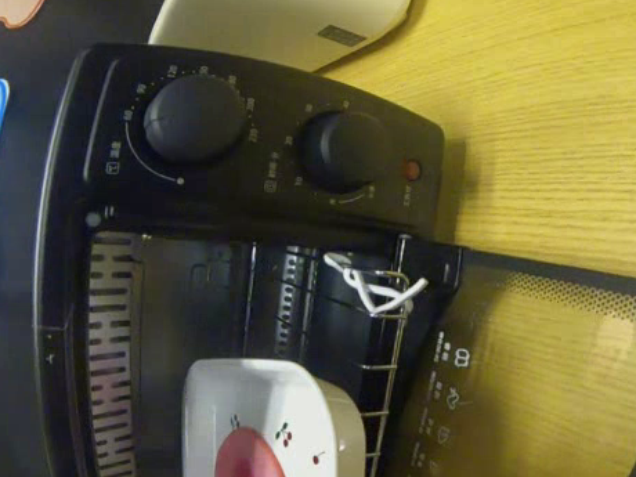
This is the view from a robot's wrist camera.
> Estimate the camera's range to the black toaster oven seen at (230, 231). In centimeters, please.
16.7cm
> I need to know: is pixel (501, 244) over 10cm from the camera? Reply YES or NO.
YES
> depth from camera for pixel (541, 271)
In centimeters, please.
16.6cm
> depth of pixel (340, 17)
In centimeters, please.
26.1cm
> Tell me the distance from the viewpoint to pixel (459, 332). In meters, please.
0.193m
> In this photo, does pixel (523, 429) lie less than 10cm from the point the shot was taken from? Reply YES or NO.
NO
